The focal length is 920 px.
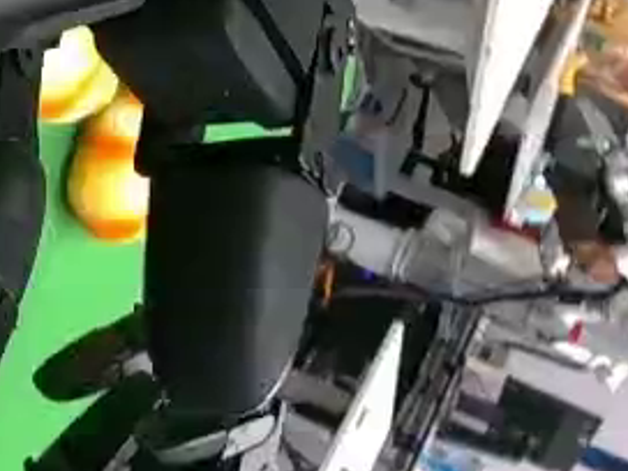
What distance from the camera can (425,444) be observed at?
3.058 metres

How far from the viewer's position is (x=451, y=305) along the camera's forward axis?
3.063 metres

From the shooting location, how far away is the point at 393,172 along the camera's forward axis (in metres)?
3.521

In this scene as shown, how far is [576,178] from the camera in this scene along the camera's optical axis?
125.82 inches

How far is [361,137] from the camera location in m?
3.293

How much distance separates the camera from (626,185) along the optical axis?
2.507 metres

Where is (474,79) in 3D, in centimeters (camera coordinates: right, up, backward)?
(24.0, 23.7, -140.6)

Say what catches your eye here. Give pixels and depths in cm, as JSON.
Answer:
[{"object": "person", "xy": [624, 47], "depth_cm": 292.0}]

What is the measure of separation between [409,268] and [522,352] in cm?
54.1

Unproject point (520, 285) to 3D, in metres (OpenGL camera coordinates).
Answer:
(0.641, -0.156, -2.944)

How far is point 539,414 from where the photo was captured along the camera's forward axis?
10.070 ft

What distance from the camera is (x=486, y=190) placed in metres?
3.243

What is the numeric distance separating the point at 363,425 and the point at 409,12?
0.828 meters

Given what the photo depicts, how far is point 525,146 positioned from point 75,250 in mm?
2446

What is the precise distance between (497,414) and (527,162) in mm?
849
